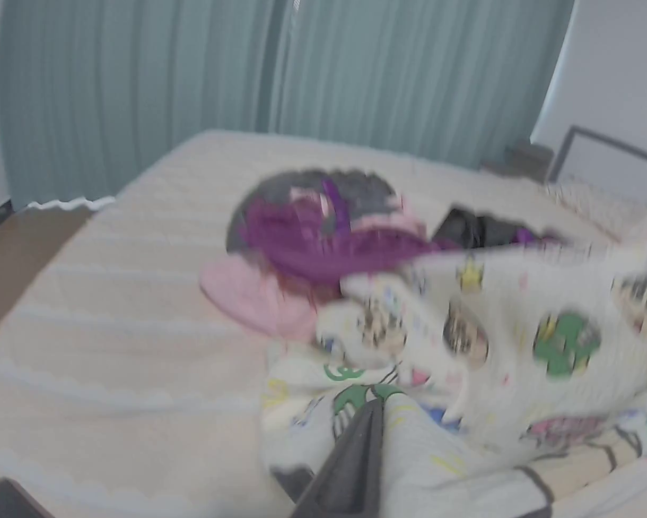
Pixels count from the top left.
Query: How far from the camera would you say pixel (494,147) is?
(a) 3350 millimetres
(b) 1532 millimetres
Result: (b)
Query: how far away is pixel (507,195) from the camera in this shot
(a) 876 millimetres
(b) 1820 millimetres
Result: (a)
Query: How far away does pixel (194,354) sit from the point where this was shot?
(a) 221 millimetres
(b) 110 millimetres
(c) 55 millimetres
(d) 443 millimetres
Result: (a)
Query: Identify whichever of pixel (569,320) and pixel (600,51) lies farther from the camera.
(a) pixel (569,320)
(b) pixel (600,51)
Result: (b)
